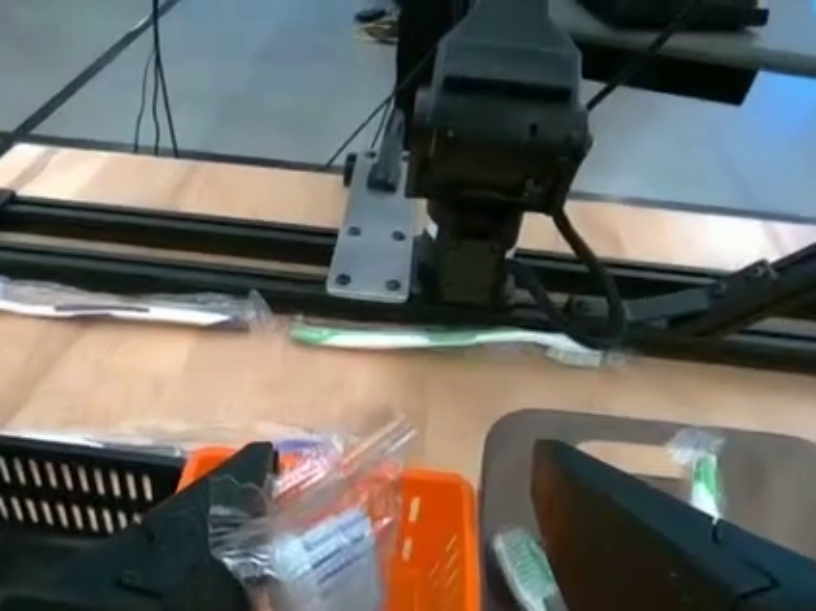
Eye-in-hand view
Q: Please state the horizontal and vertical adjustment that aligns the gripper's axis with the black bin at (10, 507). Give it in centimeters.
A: Left: 15.6 centimeters, down: 10.1 centimeters.
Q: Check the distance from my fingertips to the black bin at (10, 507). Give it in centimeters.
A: 22.9 centimeters.
